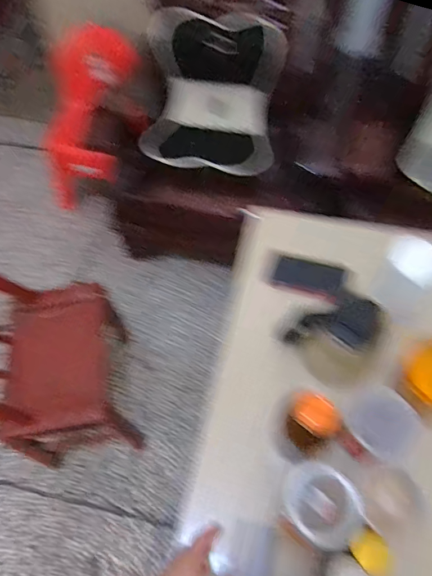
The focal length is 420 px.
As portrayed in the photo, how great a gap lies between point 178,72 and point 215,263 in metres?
0.700

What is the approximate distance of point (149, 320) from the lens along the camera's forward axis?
1.465 meters

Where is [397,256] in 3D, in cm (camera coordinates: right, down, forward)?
(28.8, -5.0, 66.7)

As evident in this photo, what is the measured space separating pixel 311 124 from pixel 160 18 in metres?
0.618

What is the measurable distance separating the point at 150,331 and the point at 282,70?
1017 mm

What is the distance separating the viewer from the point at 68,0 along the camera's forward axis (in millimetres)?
1494

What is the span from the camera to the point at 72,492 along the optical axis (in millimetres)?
1188

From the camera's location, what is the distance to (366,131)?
4.609ft

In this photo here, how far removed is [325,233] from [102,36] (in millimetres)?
1154

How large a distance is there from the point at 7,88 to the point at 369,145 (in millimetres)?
1928

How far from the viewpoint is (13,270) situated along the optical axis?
1.659 m

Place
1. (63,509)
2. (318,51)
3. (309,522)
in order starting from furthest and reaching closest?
(318,51) > (63,509) > (309,522)

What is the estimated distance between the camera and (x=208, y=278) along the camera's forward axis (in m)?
1.444

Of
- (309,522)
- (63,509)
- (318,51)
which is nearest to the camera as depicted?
(309,522)

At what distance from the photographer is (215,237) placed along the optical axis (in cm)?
145.2

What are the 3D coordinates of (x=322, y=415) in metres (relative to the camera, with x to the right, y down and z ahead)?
(0.127, 0.152, 0.497)

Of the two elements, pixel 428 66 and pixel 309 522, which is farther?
pixel 428 66

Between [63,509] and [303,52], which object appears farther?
[303,52]

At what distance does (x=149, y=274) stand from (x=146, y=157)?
1.358 feet

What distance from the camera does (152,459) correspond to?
4.028 feet

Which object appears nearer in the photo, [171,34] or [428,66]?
[428,66]

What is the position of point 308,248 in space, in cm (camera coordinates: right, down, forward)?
(18.3, -7.9, 82.9)

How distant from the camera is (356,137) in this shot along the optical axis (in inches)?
56.15
